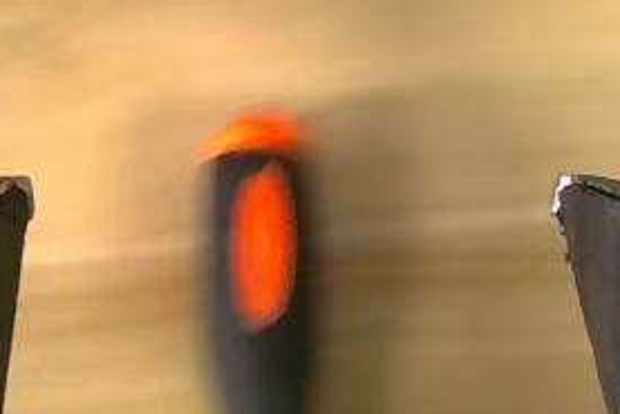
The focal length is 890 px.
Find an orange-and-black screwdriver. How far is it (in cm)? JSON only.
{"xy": [258, 215], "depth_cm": 18.3}
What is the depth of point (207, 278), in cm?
18.6
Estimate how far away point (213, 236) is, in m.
0.186
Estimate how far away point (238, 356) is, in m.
0.173
